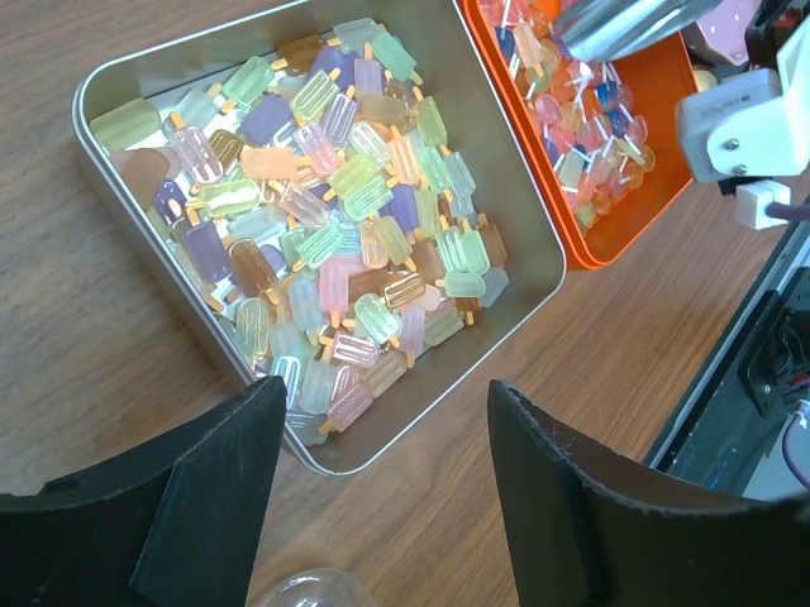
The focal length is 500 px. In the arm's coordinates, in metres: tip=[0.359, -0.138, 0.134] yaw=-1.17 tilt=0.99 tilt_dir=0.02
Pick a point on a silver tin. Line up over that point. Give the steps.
Silver tin: at (437, 380)
Going straight down, the gripper lands at: (281, 365)
Error right in the picture: about 0.073 m
Error up in the picture: about -0.007 m
Picture right, in the arm's axes = (cos(yaw), sin(yaw)) = (cos(-1.17), sin(-1.17)) = (0.390, -0.921)
Picture up, in the arm's axes = (-sin(yaw), cos(yaw)) = (0.921, 0.390)
Move = error right * picture right + error up * picture up = 0.073 * (0.390, -0.921) + (-0.007) * (0.921, 0.390) = (0.022, -0.070) m
Target = tip + move = (0.359, -0.138) + (0.022, -0.070) = (0.381, -0.208) m
Length of the move = sqrt(0.022^2 + (-0.070)^2) = 0.073 m
Lined up before the move (within 0.02 m)? 0.073 >= 0.02, so no
